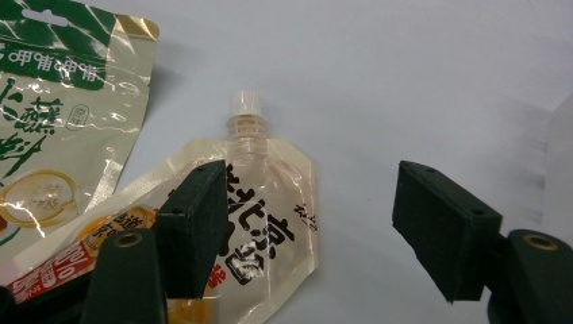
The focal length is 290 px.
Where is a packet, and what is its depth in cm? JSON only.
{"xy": [79, 49], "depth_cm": 17.2}
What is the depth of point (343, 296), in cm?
13.1
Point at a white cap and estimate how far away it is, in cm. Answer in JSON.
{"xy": [245, 105], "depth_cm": 18.4}
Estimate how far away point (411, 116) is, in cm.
18.4
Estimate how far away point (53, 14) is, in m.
0.170
